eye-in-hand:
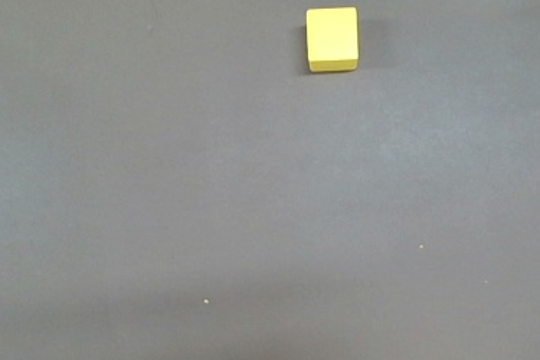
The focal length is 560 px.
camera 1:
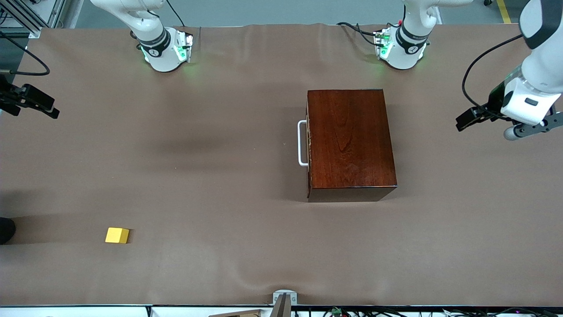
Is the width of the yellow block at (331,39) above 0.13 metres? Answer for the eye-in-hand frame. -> No.
